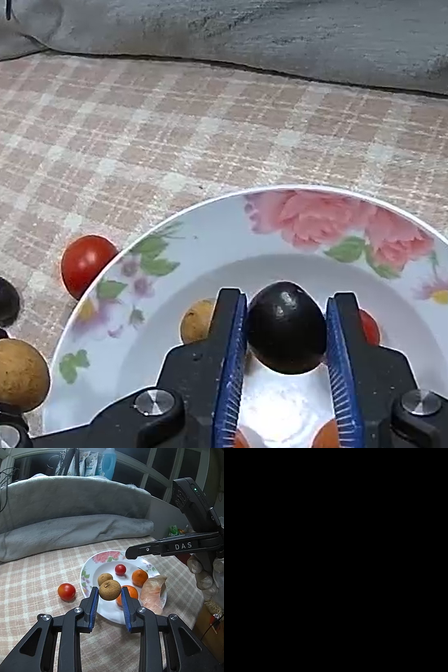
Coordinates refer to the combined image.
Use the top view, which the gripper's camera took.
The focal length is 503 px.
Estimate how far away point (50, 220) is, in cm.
26.9
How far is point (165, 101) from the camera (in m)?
0.296
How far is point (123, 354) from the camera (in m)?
0.190
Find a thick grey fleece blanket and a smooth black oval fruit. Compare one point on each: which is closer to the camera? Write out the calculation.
Thick grey fleece blanket: pixel (441, 8), depth ≈ 22.3 cm
Smooth black oval fruit: pixel (286, 337), depth ≈ 11.8 cm
Depths: 11.8 < 22.3
Closer: smooth black oval fruit
